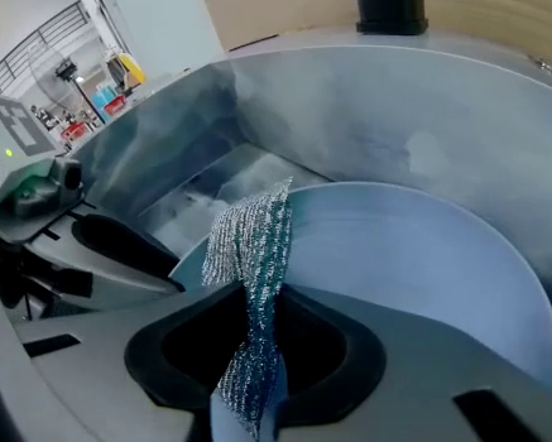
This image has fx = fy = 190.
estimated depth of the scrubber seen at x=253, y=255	0.103 m.
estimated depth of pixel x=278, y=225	0.103 m.
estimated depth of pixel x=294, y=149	0.206 m.
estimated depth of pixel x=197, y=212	0.222 m.
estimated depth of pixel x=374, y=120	0.109 m.
